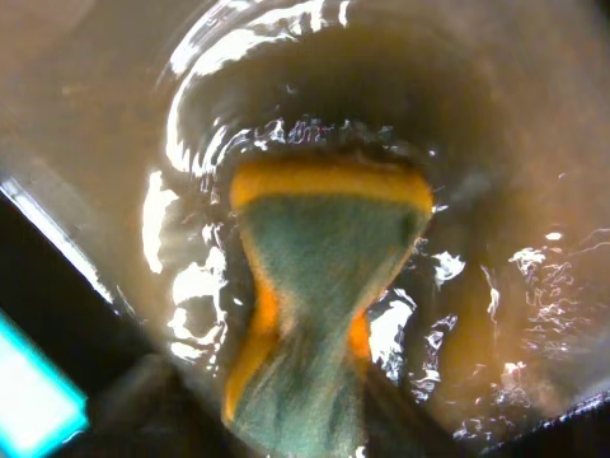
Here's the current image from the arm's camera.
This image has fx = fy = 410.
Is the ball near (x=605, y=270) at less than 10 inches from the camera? The camera can't see the ball from here.
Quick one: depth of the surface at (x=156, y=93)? approx. 4.9 inches
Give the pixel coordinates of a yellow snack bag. This image doesn't seem to have a yellow snack bag in it.
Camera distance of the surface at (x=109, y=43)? approx. 4.7 inches
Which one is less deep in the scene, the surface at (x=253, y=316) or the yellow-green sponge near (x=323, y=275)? the yellow-green sponge near (x=323, y=275)
